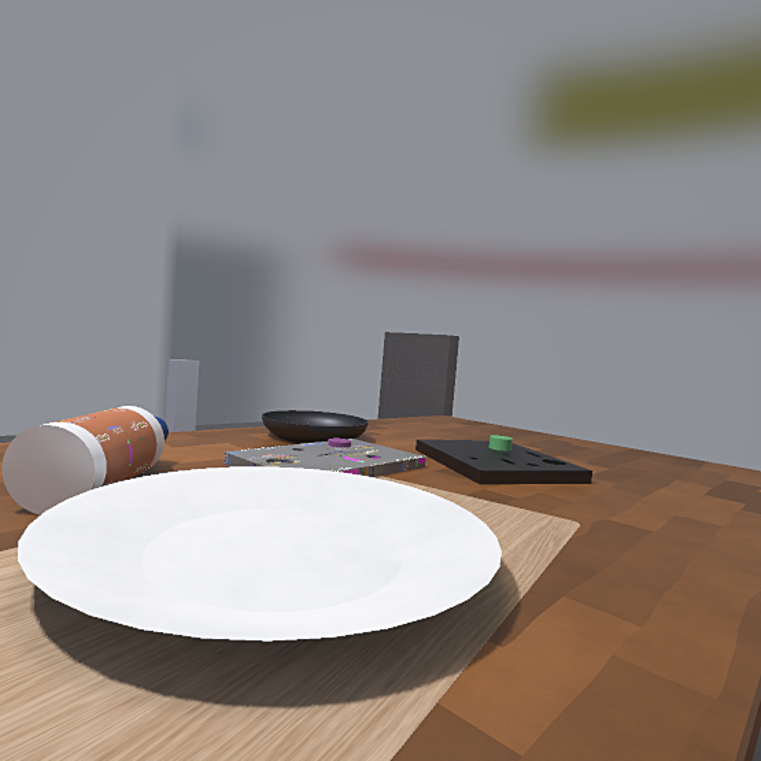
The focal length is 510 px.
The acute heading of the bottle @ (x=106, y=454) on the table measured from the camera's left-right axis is 89°.
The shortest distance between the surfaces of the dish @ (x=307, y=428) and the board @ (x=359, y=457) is 0.9 cm.
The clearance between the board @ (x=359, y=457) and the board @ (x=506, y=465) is 3.0 cm.
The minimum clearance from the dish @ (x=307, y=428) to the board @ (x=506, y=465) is 7.1 cm.
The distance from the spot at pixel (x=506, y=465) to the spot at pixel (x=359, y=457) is 16.2 cm.
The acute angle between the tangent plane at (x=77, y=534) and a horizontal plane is 22°.
